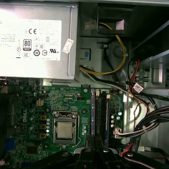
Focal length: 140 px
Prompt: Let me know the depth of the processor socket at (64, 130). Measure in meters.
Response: Its depth is about 0.28 m.

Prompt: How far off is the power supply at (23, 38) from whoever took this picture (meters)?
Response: It's roughly 0.15 m from the lens.

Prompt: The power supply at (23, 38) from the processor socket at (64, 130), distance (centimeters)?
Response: That's roughly 19 cm.

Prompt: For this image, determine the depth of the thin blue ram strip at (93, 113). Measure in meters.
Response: Roughly 0.28 m from the viewpoint.

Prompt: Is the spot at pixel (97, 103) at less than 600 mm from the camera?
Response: Yes.

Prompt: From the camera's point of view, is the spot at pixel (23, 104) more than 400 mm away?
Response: No.

